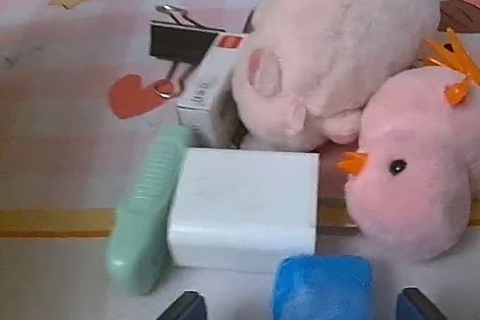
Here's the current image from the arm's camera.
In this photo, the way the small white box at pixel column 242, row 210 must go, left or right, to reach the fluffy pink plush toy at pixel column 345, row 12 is right.
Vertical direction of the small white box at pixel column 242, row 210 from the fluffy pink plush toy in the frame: down
